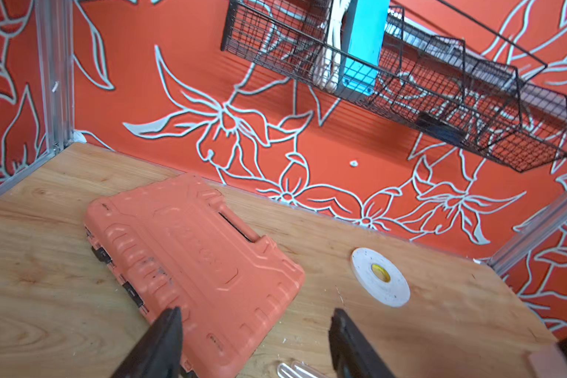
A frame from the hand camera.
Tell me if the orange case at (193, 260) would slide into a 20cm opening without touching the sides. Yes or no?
No.
